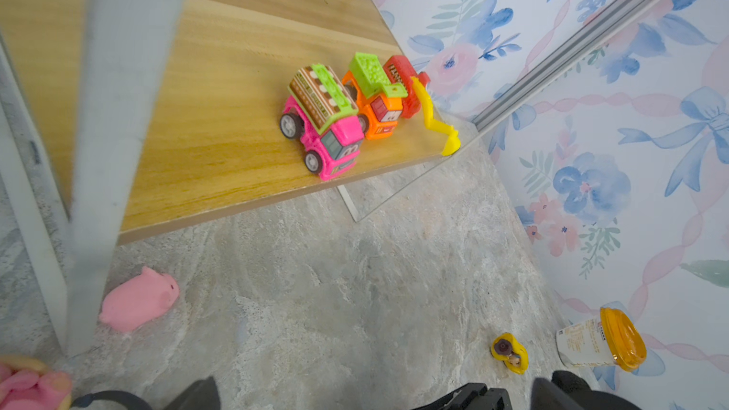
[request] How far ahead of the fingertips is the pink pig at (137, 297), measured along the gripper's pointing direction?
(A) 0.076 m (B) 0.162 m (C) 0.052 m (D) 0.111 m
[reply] D
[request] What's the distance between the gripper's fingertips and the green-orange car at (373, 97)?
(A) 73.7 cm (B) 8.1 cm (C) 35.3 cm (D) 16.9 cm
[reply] D
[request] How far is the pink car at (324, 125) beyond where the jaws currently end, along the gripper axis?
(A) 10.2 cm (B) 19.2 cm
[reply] A
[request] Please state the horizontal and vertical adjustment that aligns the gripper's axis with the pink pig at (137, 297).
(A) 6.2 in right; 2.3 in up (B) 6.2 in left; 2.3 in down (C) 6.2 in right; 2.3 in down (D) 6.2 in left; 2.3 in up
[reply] B
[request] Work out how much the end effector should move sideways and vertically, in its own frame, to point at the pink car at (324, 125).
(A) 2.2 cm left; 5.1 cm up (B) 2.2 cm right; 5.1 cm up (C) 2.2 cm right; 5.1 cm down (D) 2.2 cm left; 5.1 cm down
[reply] A
